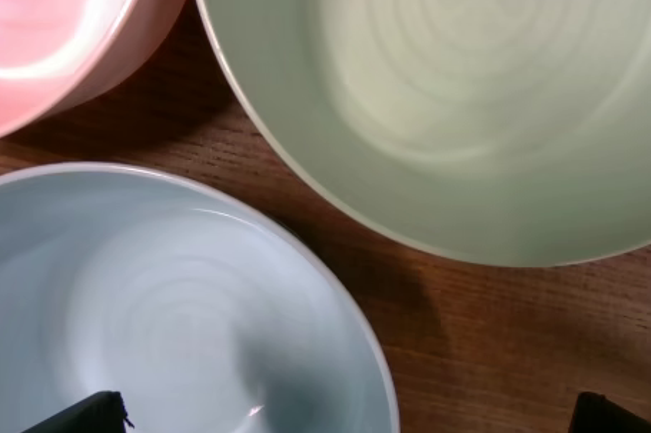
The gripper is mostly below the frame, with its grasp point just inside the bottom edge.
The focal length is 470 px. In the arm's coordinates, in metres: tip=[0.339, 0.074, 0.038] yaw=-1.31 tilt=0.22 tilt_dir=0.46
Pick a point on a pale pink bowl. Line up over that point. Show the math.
Pale pink bowl: at (3, 56)
Going straight down, the gripper lands at: (350, 368)
Offset right in the image ≈ -0.097 m
Offset up in the image ≈ 0.076 m
Image right, in the arm's axes = (cos(yaw), sin(yaw)) = (cos(-1.31), sin(-1.31)) = (0.258, -0.966)
Image up, in the arm's axes = (-sin(yaw), cos(yaw)) = (0.966, 0.258)
Move = offset right · image right + offset up · image up = -0.097 · (0.258, -0.966) + 0.076 · (0.966, 0.258) = (0.048, 0.113) m
Target = tip + move = (0.339, 0.074) + (0.048, 0.113) = (0.387, 0.187) m
Distance to move = √(0.048² + 0.113²) = 0.123 m
Lined up already (within 0.02 m)? 0.123 ≥ 0.02, so no
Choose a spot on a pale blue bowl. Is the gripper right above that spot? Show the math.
Pale blue bowl: at (93, 277)
Going straight down, the gripper lands at: (350, 368)
Offset right in the image ≈ -0.079 m
Offset up in the image ≈ 0.013 m
Image right, in the arm's axes = (cos(yaw), sin(yaw)) = (cos(-1.31), sin(-1.31)) = (0.258, -0.966)
Image up, in the arm's axes = (-sin(yaw), cos(yaw)) = (0.966, 0.258)
Move = offset right · image right + offset up · image up = -0.079 · (0.258, -0.966) + 0.013 · (0.966, 0.258) = (-0.008, 0.080) m
Target = tip + move = (0.339, 0.074) + (-0.008, 0.080) = (0.331, 0.154) m
Distance to move = √((-0.008)² + 0.080²) = 0.080 m
Lined up (within 0.02 m)? 0.080 ≥ 0.02, so no
